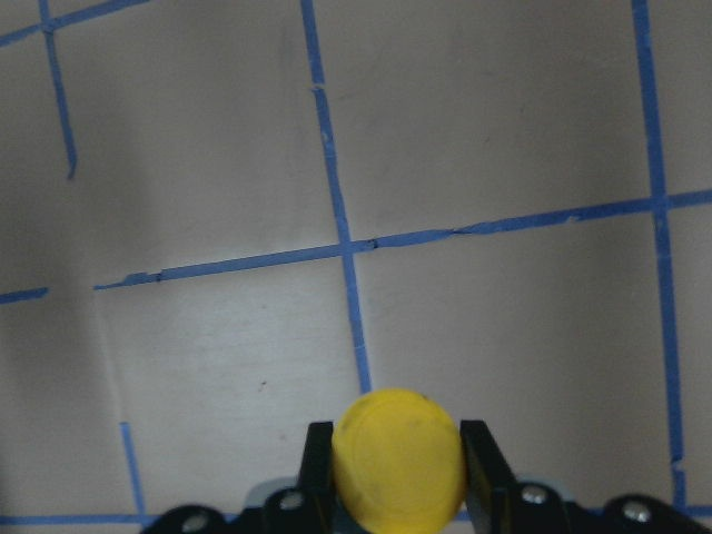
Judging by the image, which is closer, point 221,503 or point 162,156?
point 162,156

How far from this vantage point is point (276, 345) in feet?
1.50

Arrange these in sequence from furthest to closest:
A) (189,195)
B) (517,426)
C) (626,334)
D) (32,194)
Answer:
(32,194)
(189,195)
(517,426)
(626,334)

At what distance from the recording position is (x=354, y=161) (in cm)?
42.0

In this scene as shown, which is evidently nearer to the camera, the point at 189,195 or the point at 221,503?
the point at 189,195

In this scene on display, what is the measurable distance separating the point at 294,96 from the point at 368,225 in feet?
0.40

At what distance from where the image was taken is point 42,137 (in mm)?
482

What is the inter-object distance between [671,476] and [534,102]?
0.31 m

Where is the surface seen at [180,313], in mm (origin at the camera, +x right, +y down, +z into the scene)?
(-163, 42, 476)

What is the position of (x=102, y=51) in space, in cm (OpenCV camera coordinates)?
(-22.6, -19.0, 45.6)

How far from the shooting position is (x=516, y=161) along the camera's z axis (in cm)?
39.2

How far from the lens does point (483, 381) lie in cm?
42.2

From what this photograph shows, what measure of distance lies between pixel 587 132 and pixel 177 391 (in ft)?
1.36

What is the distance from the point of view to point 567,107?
378 mm

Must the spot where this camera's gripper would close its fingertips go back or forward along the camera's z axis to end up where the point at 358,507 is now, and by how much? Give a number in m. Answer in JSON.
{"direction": "back", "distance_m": 0.036}

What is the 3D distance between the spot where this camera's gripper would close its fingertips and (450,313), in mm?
268

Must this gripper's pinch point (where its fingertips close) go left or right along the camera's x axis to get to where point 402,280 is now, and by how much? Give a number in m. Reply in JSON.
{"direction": "right", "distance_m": 0.024}

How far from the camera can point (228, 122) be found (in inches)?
17.27

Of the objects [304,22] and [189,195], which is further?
[189,195]

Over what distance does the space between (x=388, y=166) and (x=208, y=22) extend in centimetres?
19.4

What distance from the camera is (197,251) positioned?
46.3cm

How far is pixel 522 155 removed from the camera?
15.36 inches

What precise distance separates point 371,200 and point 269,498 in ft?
1.07

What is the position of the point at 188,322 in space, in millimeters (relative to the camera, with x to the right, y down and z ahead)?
(-156, 51, 475)

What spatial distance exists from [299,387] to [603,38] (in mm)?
364

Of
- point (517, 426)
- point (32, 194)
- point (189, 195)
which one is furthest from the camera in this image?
point (32, 194)

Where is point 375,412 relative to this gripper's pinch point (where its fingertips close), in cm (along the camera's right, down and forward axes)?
(-0.7, -1.9, -2.3)
